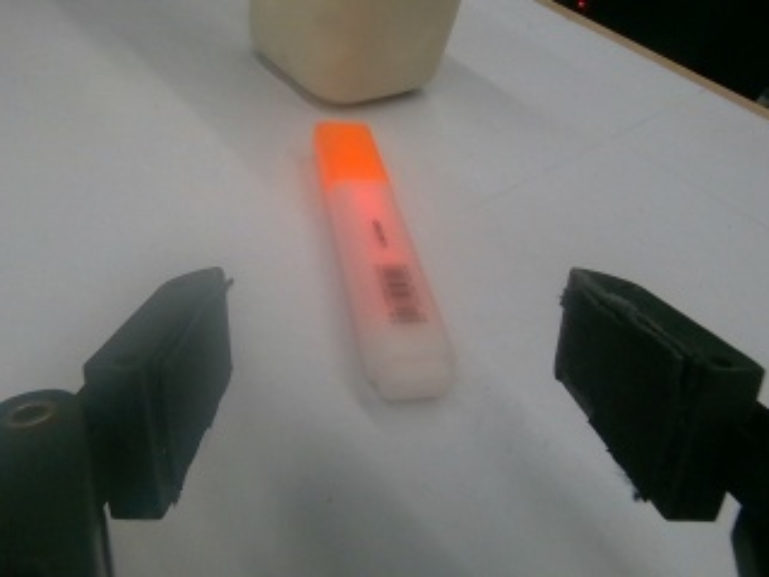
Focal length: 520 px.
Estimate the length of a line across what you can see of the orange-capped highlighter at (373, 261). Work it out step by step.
True size: about 2.3 cm
Endpoints: (344, 271), (412, 248)
Size in the image = sqrt((412 - 344)^2 + (271 - 248)^2) = 72 px
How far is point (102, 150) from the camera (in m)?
0.194
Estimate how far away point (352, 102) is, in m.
0.246
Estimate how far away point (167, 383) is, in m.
0.071
